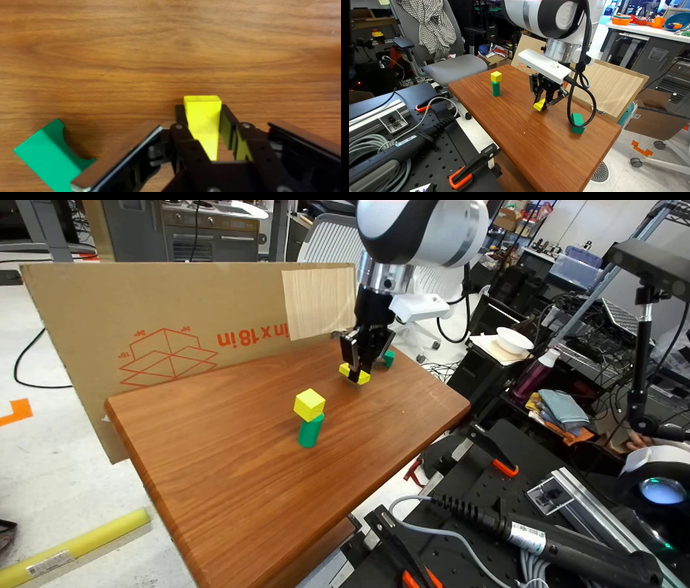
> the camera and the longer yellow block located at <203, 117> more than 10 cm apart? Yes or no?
yes
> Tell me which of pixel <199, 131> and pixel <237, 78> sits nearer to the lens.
pixel <199, 131>
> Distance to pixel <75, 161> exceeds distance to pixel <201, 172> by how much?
10.5 cm
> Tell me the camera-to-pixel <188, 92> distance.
20.2 cm
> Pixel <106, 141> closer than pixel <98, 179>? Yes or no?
no
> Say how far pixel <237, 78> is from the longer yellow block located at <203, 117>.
6.7 cm
